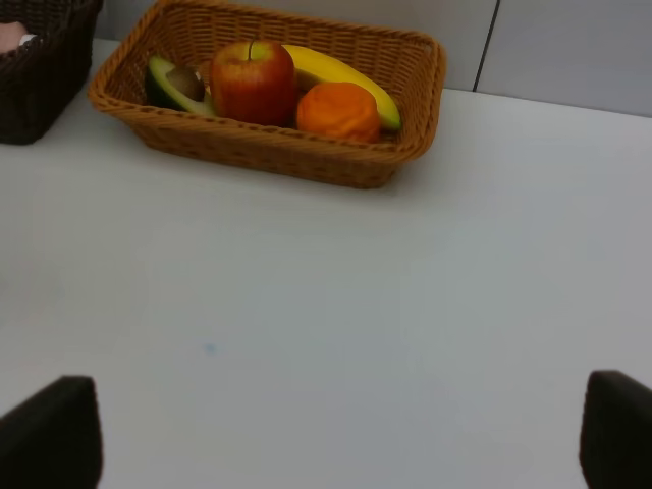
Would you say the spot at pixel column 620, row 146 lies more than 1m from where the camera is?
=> No
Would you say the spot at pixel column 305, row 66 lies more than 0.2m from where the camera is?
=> Yes
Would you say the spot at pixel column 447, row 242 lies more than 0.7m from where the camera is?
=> No
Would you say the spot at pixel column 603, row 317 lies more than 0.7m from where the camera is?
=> No
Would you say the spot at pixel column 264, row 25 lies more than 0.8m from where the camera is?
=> No
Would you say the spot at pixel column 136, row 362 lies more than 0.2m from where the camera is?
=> Yes
